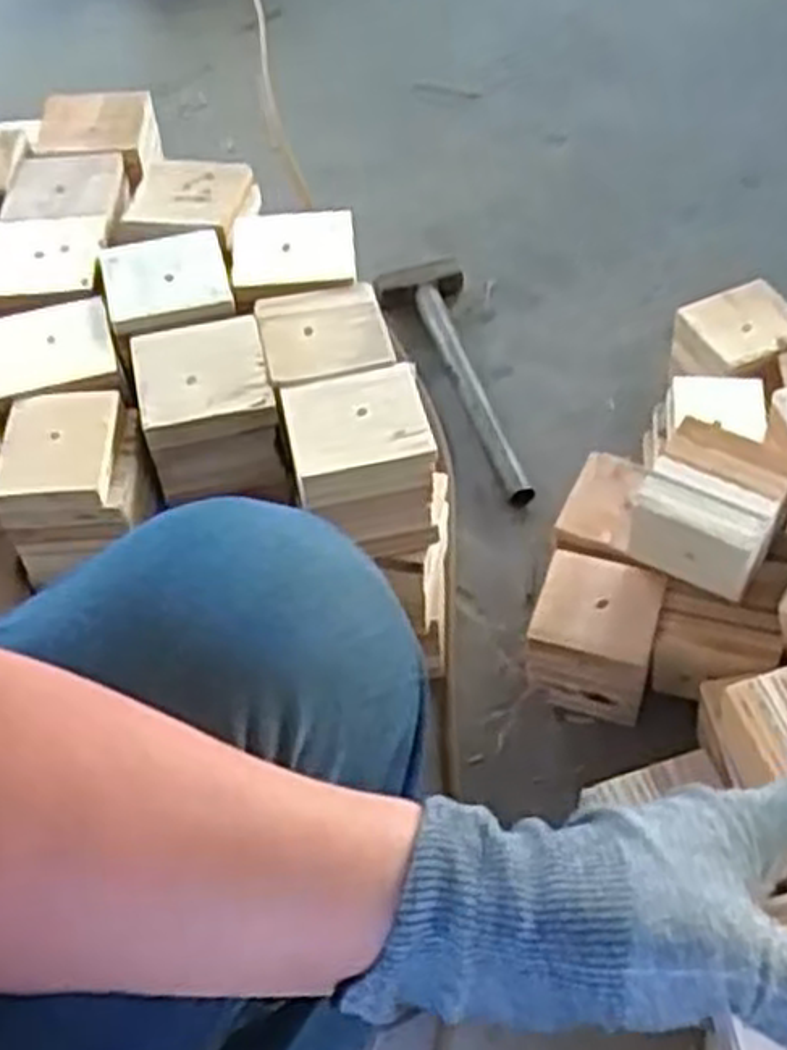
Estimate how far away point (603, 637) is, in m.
0.870
